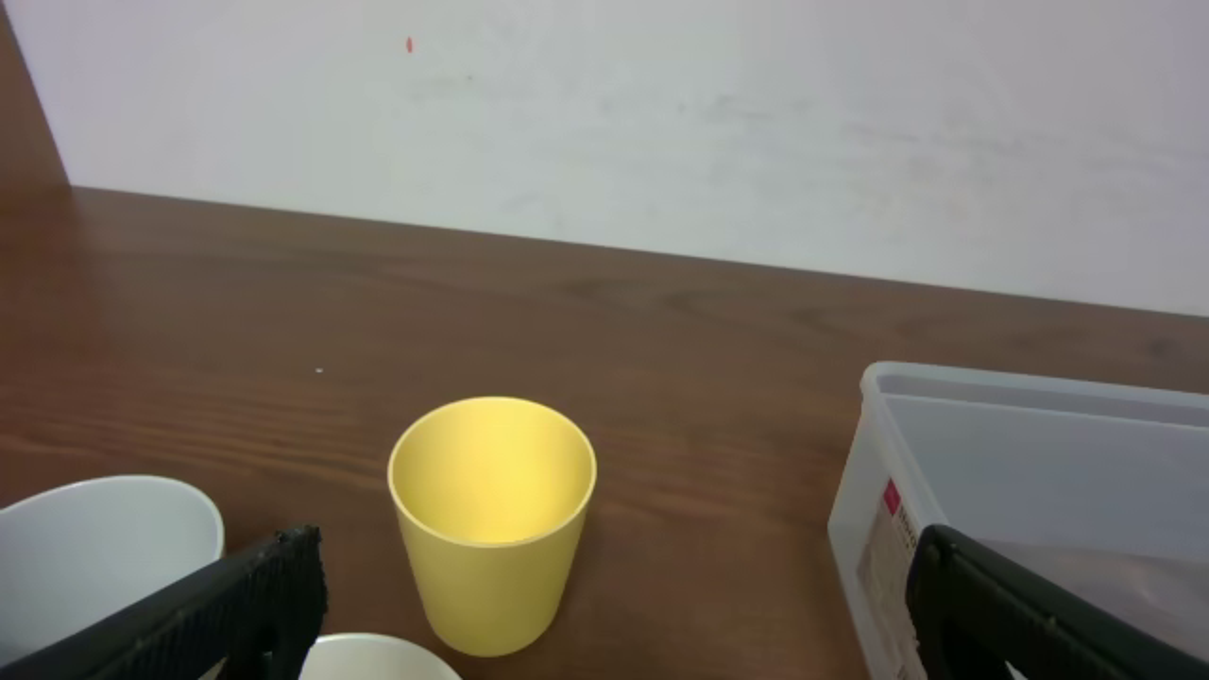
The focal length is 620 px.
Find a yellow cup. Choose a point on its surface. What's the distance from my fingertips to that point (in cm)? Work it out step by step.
Where the fingertips would meet: pixel (602, 558), depth ≈ 9.5 cm
Yellow cup: pixel (490, 520), depth ≈ 27.8 cm
Forward = object depth - fingertip depth = 27.8 - 9.5 = 18.3 cm
Right of the fingertips ≈ -5.3 cm
Down from the fingertips ≈ 4.7 cm
Total distance = sqrt(forward^2 + right^2 + down^2) = sqrt(18.3^2 + (-5.3)^2 + 4.7^2) = 19.6 cm
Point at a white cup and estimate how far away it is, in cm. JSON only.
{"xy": [95, 565], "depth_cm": 20.3}
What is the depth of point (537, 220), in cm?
59.5
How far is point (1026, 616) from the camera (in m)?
0.068
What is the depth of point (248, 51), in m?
0.531
